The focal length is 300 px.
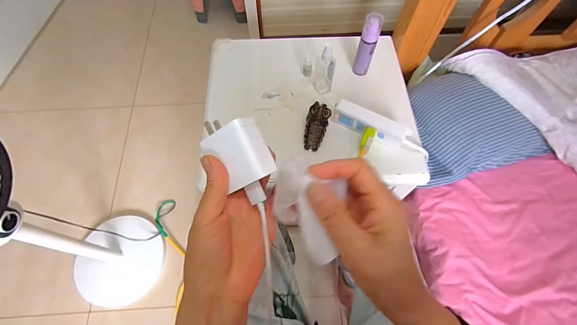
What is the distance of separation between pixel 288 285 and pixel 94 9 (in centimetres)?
154.3

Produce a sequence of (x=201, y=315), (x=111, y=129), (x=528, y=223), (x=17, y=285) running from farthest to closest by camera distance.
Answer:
(x=111, y=129), (x=17, y=285), (x=528, y=223), (x=201, y=315)

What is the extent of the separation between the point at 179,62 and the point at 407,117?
1.079m

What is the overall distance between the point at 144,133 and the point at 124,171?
0.172m

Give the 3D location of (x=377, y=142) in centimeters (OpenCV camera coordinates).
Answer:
(18.6, -4.2, 62.0)

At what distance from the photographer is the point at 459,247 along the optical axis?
64.9 centimetres

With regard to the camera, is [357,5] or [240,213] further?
[357,5]

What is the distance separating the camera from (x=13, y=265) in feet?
3.107

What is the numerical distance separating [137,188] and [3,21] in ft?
2.837

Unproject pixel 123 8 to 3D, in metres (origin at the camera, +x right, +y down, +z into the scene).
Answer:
(-0.791, -0.741, 1.403)

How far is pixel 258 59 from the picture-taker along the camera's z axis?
2.408ft

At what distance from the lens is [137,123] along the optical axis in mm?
1201

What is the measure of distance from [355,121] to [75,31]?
4.586ft

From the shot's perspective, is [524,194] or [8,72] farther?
[8,72]

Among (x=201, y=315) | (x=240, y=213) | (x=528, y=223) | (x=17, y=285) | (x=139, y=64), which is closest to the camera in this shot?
(x=201, y=315)

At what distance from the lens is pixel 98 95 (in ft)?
4.018

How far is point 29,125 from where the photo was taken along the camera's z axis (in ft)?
3.611

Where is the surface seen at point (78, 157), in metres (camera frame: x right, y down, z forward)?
(-0.787, -0.021, 1.110)

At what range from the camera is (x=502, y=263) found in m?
0.639

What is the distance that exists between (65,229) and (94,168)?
0.246 metres

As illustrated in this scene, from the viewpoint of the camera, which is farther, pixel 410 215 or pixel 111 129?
pixel 111 129

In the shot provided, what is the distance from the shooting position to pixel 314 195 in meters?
0.242

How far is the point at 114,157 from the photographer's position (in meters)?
1.129
